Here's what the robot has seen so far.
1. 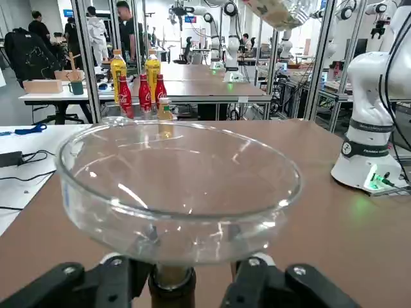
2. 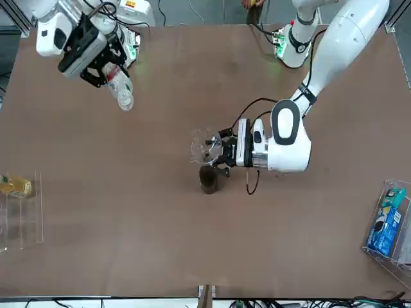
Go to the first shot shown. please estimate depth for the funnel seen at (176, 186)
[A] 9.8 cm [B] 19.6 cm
B

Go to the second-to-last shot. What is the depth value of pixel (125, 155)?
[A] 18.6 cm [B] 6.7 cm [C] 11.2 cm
A

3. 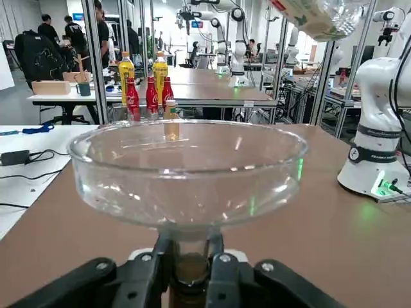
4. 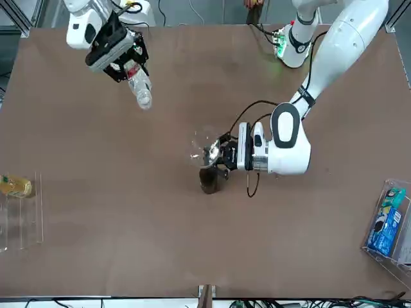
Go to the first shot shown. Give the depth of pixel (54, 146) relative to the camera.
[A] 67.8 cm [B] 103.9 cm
B

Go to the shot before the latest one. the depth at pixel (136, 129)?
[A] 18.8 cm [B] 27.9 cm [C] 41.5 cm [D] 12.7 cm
A

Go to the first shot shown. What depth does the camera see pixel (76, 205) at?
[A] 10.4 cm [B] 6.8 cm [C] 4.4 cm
A

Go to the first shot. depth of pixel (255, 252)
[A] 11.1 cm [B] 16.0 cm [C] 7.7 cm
A

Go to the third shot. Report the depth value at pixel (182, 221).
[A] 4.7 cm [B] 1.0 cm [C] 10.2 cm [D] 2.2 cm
C

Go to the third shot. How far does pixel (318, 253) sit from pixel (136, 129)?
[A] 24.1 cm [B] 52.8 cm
B

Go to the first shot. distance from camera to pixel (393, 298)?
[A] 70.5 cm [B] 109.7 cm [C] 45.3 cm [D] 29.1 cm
C

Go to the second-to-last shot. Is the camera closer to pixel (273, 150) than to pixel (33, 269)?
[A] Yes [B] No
A

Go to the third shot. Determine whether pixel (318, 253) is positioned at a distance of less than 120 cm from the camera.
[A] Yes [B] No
A

